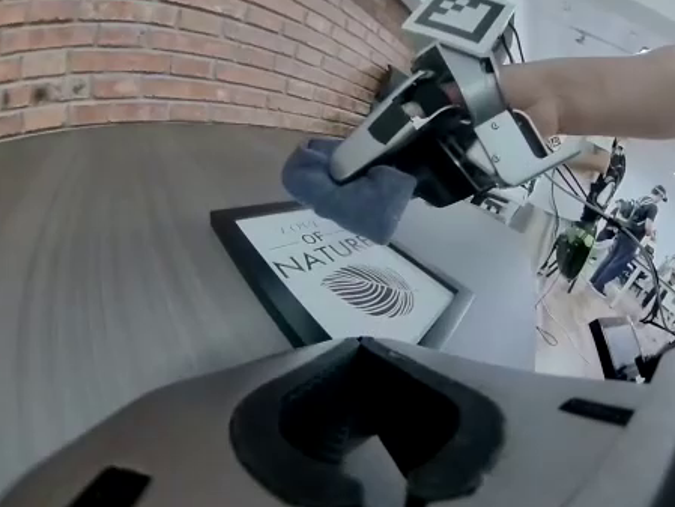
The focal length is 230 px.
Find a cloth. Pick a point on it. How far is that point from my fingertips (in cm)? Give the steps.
Where the fingertips would meet: at (370, 334), depth ≈ 11.0 cm
Cloth: at (348, 190), depth ≈ 17.5 cm
Forward = object depth - fingertip depth = 17.5 - 11.0 = 6.5 cm
Right of the fingertips ≈ -1.3 cm
Down from the fingertips ≈ -8.4 cm
Straight-line distance = √(forward² + right² + down²) = √(6.5² + (-1.3)² + (-8.4)²) = 10.7 cm
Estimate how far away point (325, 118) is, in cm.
84.6
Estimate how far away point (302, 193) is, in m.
0.18
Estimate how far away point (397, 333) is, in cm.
14.2
